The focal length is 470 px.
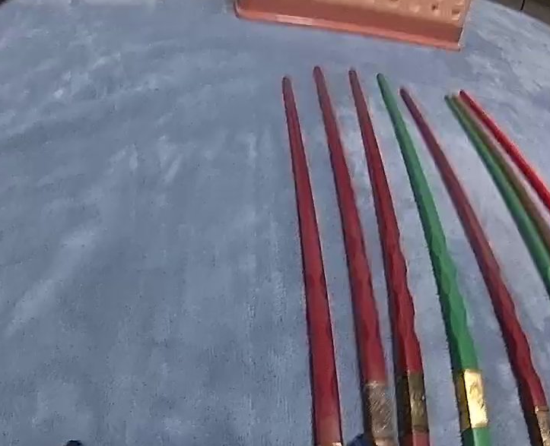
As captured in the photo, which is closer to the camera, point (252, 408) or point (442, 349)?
point (252, 408)

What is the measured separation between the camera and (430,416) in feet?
0.428

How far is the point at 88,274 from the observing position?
15.0 centimetres

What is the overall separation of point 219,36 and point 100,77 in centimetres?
9.2

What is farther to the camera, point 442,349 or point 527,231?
point 527,231

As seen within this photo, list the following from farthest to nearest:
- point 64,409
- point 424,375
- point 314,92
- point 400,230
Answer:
point 314,92 > point 400,230 > point 424,375 > point 64,409

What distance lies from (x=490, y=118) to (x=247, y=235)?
199 millimetres

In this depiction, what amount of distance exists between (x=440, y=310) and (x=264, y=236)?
6.9 centimetres

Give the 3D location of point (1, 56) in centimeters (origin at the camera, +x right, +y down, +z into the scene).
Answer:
(-18.3, -12.7, 27.4)

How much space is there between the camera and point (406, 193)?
203mm

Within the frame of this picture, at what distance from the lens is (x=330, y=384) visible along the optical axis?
13.2cm

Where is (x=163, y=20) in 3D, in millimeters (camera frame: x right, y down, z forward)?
(-76, -155, 320)

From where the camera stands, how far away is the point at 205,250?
164 mm

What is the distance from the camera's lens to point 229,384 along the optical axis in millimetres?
129

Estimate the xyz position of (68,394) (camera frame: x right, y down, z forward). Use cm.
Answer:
(-6.0, 4.8, 11.9)

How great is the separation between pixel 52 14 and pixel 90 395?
13.26 inches

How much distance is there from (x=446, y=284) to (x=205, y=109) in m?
0.141

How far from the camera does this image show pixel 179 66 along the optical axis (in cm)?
26.2

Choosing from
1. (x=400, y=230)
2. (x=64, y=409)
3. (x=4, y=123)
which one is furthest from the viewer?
(x=4, y=123)

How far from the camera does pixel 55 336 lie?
13.2cm

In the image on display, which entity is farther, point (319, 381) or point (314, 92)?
point (314, 92)

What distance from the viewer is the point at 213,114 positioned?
8.95 inches

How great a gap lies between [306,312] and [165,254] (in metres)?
0.053
